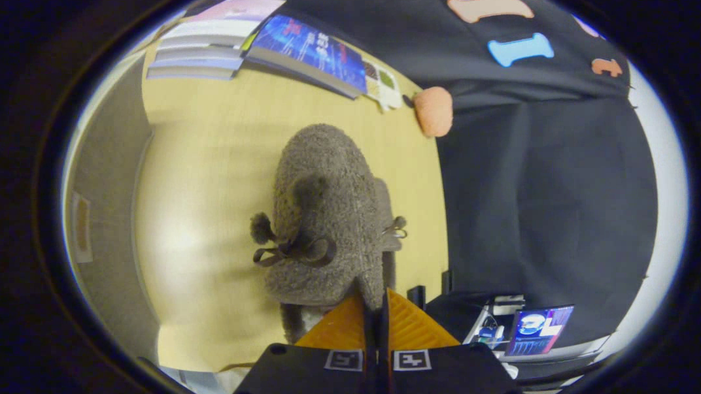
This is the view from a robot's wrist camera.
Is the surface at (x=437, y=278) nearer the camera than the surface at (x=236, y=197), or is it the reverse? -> The surface at (x=236, y=197)
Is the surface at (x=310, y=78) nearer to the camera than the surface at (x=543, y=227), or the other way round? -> The surface at (x=310, y=78)
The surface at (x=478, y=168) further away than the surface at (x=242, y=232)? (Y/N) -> Y
